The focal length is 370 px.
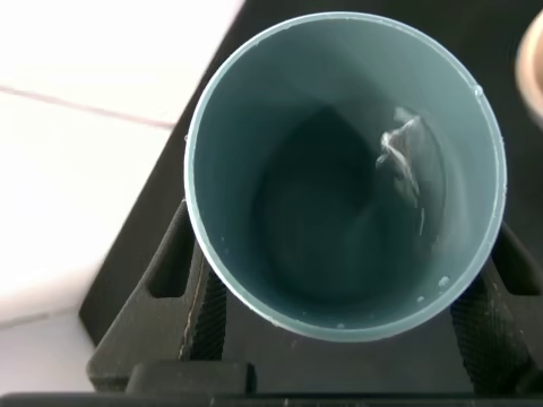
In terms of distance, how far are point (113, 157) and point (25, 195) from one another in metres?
0.109

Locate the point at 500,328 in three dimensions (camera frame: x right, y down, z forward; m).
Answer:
(0.049, 0.027, 0.075)

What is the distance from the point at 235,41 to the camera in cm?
43.7

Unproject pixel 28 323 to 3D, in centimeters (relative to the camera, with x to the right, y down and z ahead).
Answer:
(-39.6, 19.7, 62.2)

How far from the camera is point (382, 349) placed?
320 millimetres

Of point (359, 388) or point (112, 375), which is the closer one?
point (112, 375)

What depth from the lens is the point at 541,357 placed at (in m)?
0.064

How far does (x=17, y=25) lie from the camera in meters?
0.336

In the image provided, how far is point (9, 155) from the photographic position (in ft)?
1.353

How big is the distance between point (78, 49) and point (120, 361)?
1.282ft

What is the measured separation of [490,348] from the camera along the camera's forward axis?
3.12 inches

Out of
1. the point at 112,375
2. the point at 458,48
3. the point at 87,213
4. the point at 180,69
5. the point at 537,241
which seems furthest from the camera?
the point at 87,213

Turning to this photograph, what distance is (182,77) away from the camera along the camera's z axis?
463mm

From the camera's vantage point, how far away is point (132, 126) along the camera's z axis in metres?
0.470

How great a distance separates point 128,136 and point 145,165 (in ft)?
0.181

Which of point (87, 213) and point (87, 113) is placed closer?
point (87, 113)

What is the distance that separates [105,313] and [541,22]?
654 mm

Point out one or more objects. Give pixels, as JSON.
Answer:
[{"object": "little clear water", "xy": [405, 158]}, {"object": "teal-green tumbler", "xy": [344, 170]}]
